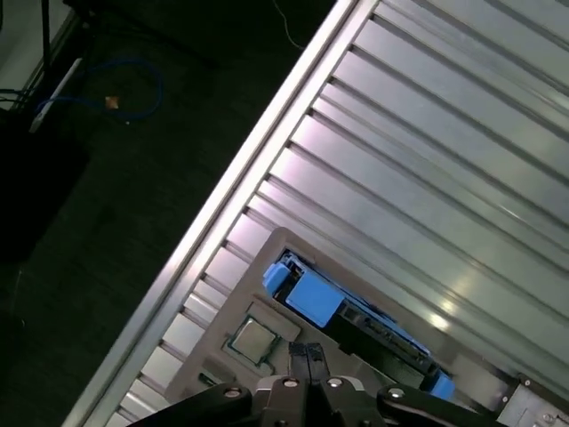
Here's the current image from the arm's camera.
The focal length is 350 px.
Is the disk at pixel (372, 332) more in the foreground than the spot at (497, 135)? yes
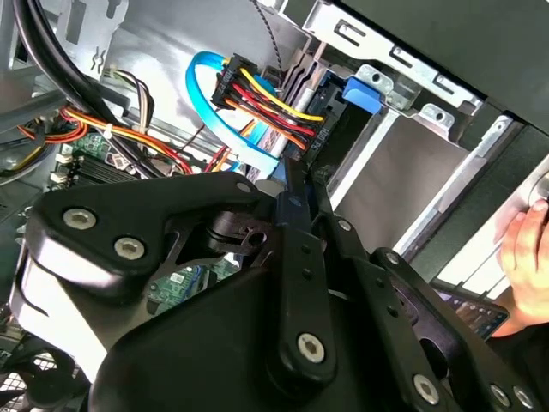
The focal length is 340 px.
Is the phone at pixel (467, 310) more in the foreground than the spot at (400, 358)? no
